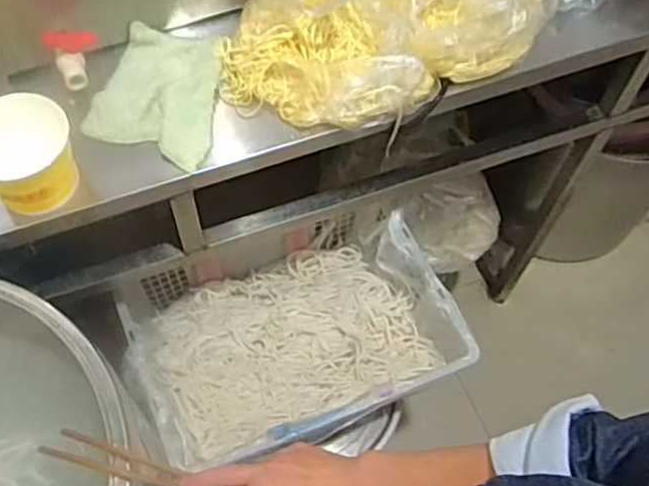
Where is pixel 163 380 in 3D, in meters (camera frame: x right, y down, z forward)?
(-0.248, 0.211, 0.986)

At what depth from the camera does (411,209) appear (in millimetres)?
1144

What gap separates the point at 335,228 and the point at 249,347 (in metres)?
0.274

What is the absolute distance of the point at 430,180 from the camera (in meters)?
1.105

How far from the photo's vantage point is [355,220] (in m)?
1.186

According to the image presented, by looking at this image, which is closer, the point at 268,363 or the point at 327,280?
the point at 268,363

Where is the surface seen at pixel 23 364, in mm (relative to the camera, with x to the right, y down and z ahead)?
(-383, 153, 799)

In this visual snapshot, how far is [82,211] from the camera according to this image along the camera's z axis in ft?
2.650

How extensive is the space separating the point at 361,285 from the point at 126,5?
555mm

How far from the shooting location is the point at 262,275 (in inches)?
45.63

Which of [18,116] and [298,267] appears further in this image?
[298,267]

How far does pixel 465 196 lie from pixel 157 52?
1.841 feet

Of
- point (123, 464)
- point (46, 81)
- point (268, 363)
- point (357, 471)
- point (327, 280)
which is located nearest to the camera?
point (357, 471)

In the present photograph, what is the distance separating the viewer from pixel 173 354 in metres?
1.023

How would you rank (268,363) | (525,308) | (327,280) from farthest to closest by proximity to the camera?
(525,308), (327,280), (268,363)

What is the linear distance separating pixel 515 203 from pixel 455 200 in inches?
18.58

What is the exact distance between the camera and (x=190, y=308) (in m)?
1.100

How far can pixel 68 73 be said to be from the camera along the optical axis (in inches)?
32.32

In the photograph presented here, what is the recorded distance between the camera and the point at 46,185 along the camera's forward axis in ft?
2.394

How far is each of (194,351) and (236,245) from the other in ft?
0.682

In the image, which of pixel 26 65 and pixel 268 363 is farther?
pixel 268 363

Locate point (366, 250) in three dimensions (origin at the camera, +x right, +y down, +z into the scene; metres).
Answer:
(0.070, 0.015, 1.168)

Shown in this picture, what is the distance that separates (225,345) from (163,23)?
1.574ft
